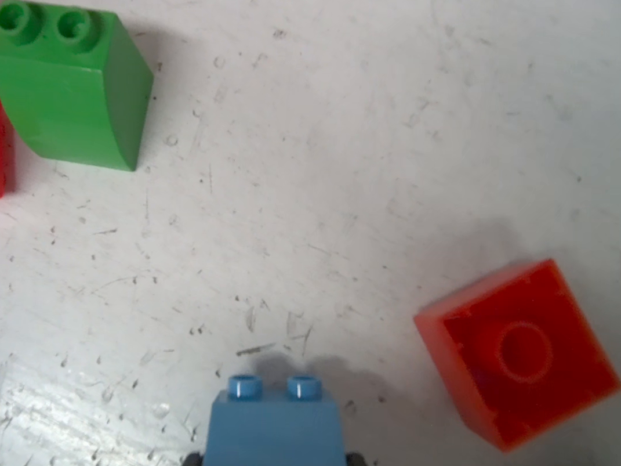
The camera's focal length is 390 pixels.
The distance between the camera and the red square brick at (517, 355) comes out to 100 millimetres.
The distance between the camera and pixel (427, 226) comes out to 123 millimetres.
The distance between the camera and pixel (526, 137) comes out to 129 millimetres.
